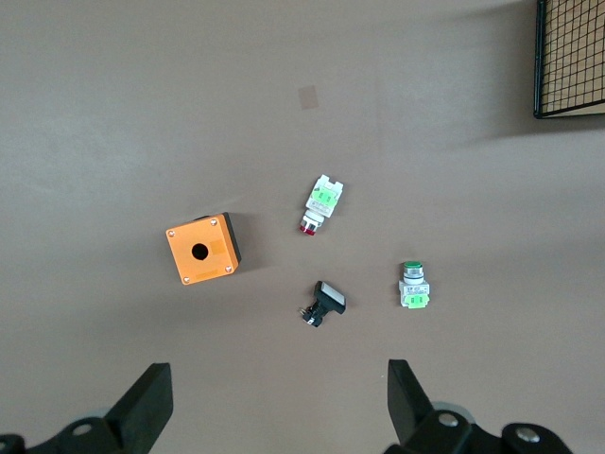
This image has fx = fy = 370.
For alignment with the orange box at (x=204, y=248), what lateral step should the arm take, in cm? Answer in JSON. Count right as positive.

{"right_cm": -12.4}

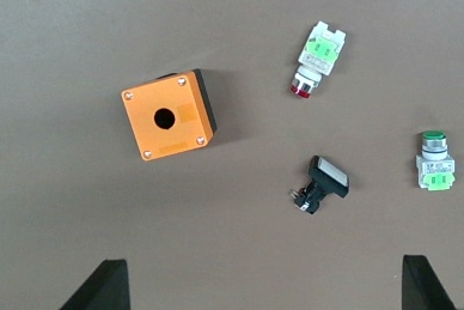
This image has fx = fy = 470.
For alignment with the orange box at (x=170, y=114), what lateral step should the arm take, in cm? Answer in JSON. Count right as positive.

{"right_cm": -12.4}

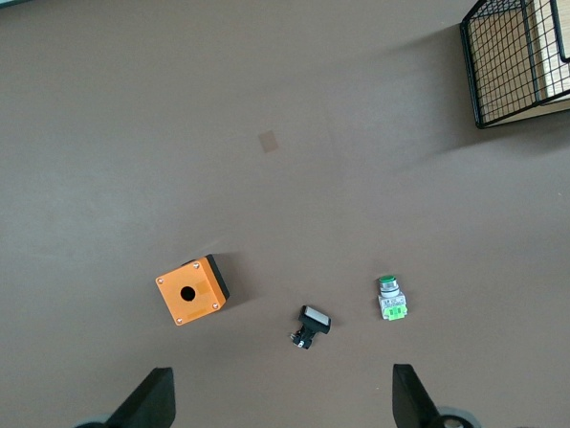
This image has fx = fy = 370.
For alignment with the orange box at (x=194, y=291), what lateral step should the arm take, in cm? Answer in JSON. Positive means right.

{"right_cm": -15.6}

